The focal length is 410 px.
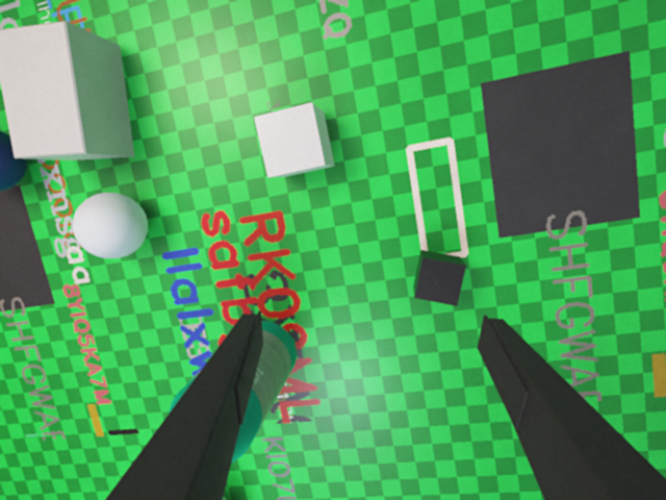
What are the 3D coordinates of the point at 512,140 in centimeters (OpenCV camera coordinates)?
(9.7, -5.9, 21.9)

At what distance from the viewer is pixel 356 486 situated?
27.5 centimetres

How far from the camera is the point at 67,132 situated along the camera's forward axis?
0.215m

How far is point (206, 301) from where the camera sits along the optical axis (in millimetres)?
267

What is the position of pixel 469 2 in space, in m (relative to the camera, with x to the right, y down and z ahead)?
(0.071, -0.128, 0.211)

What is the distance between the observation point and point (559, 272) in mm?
228

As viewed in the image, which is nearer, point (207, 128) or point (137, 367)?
point (207, 128)

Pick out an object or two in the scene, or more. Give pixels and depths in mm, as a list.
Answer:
- cube (295,141): 208 mm
- block (439,277): 216 mm
- ball (110,225): 229 mm

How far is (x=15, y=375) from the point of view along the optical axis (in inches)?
12.01

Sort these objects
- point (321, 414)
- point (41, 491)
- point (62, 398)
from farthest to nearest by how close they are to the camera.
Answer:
point (41, 491), point (62, 398), point (321, 414)

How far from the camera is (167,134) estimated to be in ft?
0.823

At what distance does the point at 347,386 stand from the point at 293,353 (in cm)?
4.1

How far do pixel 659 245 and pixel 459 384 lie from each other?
5.23 inches

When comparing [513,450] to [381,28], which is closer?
[381,28]

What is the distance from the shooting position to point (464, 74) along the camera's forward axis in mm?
217

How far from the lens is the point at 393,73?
8.78 inches

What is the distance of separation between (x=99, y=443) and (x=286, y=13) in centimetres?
32.3

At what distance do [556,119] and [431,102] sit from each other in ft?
0.215
